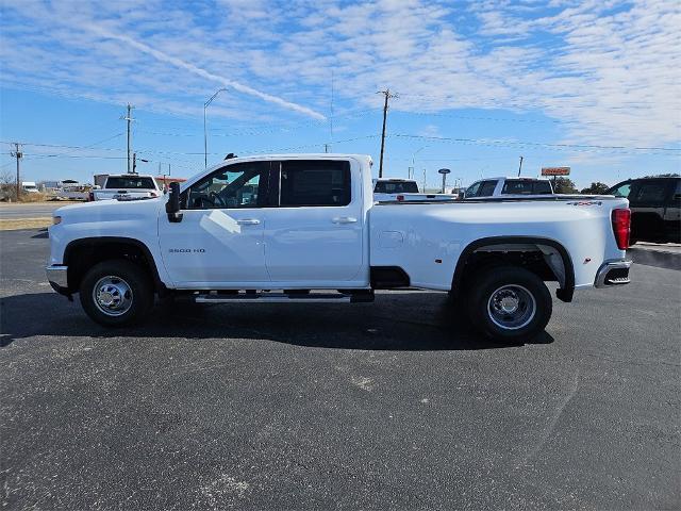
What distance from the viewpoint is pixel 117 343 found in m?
5.19

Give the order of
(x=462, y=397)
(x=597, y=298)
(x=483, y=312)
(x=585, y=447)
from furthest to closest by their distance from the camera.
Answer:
1. (x=597, y=298)
2. (x=483, y=312)
3. (x=462, y=397)
4. (x=585, y=447)

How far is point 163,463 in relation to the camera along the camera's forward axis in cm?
297

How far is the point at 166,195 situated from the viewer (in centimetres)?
571

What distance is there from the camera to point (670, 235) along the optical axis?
43.5 ft

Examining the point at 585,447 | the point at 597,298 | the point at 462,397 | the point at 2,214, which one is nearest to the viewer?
the point at 585,447

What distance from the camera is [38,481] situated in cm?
279

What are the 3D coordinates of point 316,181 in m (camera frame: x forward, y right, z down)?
(5.60, -0.28, -0.85)

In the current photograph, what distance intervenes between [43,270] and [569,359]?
959 centimetres

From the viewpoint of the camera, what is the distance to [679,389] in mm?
4180

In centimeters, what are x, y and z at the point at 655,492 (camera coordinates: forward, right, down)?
(275, 179, 134)

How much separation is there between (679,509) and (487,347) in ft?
8.54

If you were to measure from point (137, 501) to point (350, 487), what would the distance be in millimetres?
1161

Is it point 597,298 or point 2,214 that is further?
point 2,214

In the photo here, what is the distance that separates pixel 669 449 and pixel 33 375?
5.01 metres

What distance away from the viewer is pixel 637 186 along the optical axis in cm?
1359

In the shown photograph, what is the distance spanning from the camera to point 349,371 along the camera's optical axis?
4457mm

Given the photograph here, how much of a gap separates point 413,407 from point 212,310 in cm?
381

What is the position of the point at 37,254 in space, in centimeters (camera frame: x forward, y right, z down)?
(1184, -739, -1)

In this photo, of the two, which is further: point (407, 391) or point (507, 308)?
point (507, 308)

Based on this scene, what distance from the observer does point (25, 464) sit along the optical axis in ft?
9.70

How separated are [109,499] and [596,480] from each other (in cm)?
276

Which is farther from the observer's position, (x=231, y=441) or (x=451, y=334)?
(x=451, y=334)
